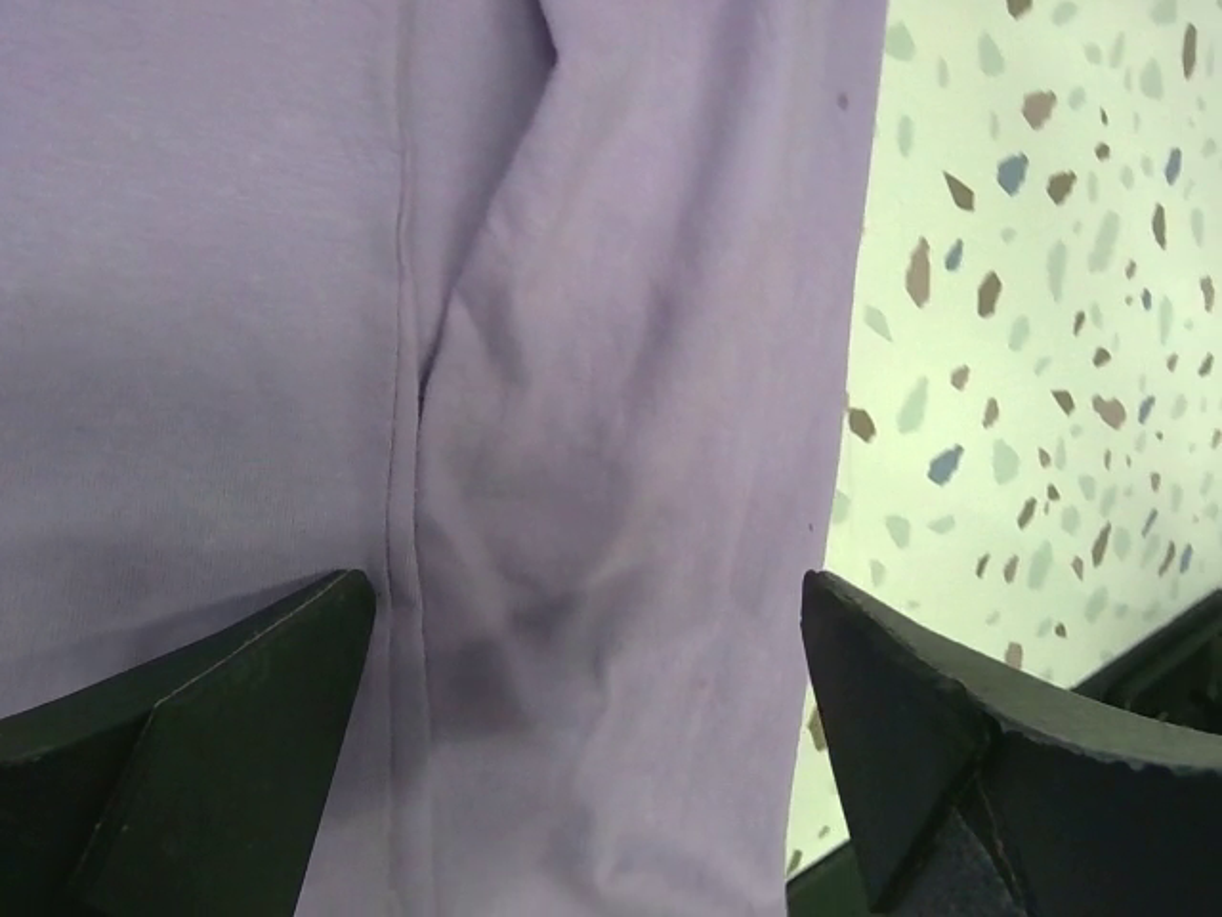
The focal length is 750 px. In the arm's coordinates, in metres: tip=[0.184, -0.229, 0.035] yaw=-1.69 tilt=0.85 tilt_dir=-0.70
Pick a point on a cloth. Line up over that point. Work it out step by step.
Cloth: at (447, 297)
Where the gripper would land: (524, 555)
Offset right in the image ≈ -0.016 m
Offset up in the image ≈ 0.057 m
Image right, in the arm's axes = (cos(yaw), sin(yaw)) = (cos(-1.69), sin(-1.69)) = (-0.119, -0.993)
Image up, in the arm's axes = (-sin(yaw), cos(yaw)) = (0.993, -0.119)
Move = offset right × image right + offset up × image up = -0.016 × (-0.119, -0.993) + 0.057 × (0.993, -0.119) = (0.059, 0.009) m
Target = tip + move = (0.184, -0.229) + (0.059, 0.009) = (0.243, -0.220) m
Distance to move = √(0.059² + 0.009²) = 0.060 m
Already lined up (within 0.02 m)? 0.060 ≥ 0.02, so no
